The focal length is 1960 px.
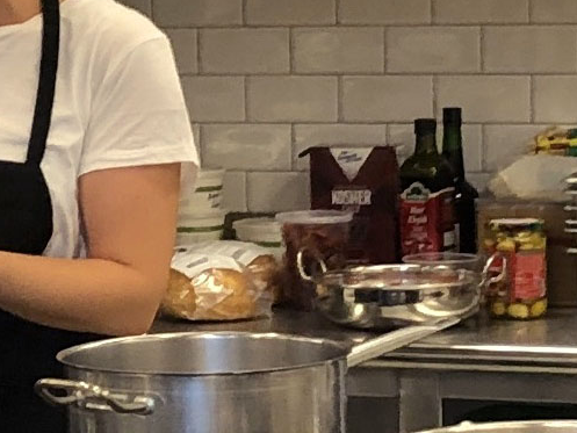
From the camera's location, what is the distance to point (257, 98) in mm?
3991

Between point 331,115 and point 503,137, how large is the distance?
0.35 metres

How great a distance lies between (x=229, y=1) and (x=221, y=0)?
2cm

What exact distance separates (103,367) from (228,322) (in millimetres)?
1723

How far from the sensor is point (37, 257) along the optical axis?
2.25m

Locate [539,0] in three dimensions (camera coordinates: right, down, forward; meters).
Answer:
(0.49, -0.42, 3.84)

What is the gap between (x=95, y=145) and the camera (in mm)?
2337

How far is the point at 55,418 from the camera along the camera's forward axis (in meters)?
2.34

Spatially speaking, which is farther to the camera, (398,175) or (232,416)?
(398,175)

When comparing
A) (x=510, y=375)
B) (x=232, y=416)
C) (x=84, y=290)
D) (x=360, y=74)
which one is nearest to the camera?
(x=232, y=416)

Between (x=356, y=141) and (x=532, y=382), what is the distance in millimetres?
809

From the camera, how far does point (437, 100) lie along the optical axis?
12.8 ft

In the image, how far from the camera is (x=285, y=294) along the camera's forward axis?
3734 millimetres

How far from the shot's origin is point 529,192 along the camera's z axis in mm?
3666

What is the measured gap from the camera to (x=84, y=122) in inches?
92.6

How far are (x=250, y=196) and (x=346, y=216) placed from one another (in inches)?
14.6

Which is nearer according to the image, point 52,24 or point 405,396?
point 52,24

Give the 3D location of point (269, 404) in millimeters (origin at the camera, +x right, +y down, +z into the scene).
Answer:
(-16, 158, 1652)

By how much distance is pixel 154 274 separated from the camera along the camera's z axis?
2.30 m

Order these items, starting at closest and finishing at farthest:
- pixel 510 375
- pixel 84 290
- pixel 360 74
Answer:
pixel 84 290, pixel 510 375, pixel 360 74

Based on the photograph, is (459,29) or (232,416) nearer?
(232,416)

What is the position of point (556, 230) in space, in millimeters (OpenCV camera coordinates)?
(489, 25, 3625)

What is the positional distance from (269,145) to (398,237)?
408mm
